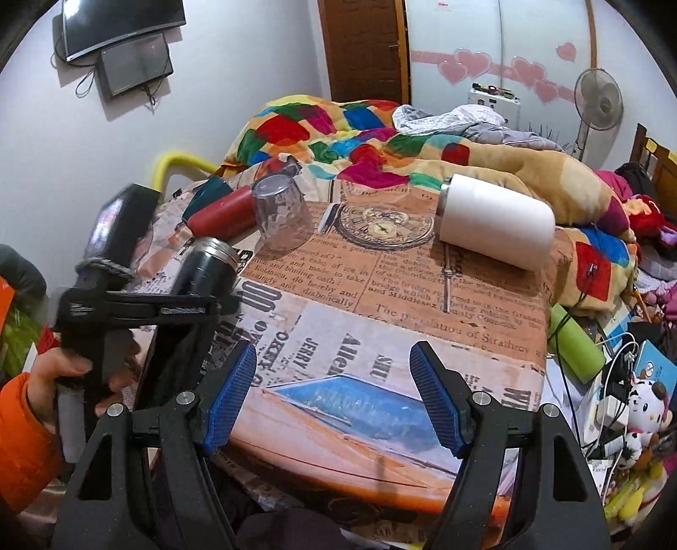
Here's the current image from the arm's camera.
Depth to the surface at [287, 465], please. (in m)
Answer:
0.180
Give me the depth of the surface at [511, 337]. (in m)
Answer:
0.213
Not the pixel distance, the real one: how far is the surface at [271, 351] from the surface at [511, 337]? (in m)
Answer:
0.245
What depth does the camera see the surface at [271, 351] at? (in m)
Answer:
0.252
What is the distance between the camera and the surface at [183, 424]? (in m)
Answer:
0.061
